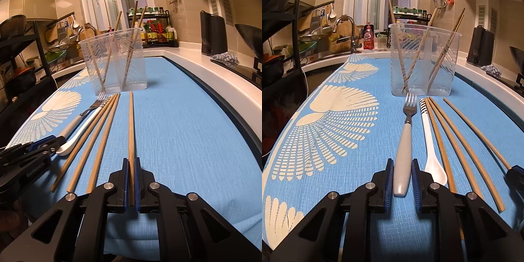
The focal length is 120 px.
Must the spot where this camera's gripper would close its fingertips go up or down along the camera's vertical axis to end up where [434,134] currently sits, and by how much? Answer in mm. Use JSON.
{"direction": "up", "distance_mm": 29}

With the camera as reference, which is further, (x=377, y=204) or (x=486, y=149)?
(x=486, y=149)

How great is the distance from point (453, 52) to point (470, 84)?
8.54 inches

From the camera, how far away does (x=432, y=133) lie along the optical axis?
16.7 centimetres

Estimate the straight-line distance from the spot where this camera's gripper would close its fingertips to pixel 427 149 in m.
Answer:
0.034

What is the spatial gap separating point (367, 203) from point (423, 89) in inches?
9.71

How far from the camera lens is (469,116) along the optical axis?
0.660 feet

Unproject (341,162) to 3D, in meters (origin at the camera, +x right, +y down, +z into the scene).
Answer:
(-0.060, 0.036, 0.132)

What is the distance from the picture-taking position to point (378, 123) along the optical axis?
0.612ft

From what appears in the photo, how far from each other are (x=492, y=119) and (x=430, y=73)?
167mm

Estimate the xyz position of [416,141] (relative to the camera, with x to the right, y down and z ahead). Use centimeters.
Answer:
(3.0, 1.3, 15.7)

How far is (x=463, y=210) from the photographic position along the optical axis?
58 millimetres

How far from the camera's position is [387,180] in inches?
3.49

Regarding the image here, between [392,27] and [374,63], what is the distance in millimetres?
372

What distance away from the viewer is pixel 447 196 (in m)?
0.065

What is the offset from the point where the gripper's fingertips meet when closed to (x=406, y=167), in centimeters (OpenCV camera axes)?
(0.3, 0.1, -1.3)

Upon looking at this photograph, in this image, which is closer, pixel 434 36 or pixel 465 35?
pixel 434 36

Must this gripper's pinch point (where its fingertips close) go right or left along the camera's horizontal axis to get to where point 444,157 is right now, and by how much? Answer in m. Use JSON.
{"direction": "right", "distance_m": 0.047}

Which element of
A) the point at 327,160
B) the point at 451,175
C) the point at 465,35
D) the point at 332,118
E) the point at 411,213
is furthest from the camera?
the point at 465,35

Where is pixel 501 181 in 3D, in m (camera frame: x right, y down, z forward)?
(0.130, 0.063, 0.098)

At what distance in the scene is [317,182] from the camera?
0.356 feet

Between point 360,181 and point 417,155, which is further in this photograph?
point 417,155

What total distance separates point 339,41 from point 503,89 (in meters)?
1.149

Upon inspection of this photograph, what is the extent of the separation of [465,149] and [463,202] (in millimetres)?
94

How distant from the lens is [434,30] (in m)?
0.169

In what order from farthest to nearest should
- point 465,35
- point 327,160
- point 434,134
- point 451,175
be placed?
point 465,35
point 434,134
point 327,160
point 451,175

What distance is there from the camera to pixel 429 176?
0.091 metres
